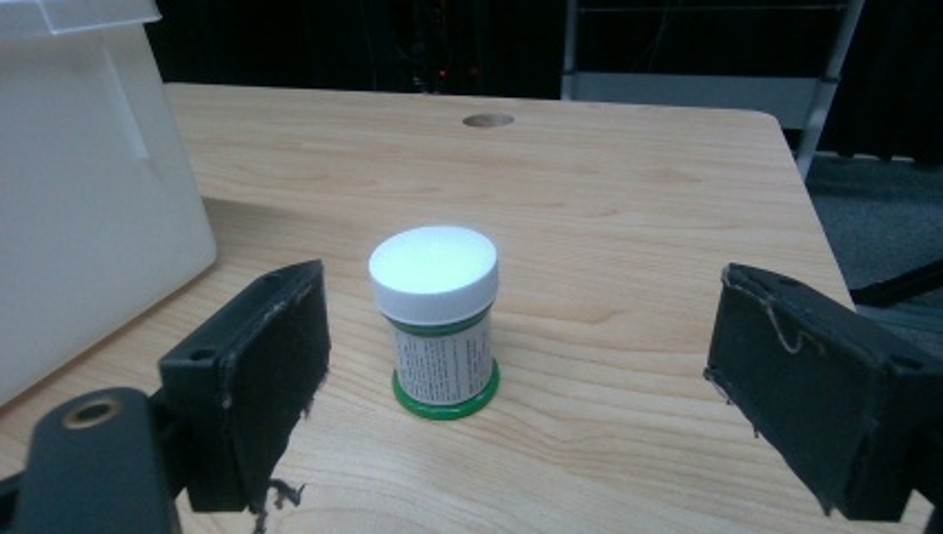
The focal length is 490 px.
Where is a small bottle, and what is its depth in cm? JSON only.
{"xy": [434, 263], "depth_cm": 14.9}
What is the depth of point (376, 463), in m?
0.153
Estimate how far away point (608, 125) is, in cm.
43.5
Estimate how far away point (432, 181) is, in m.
0.345
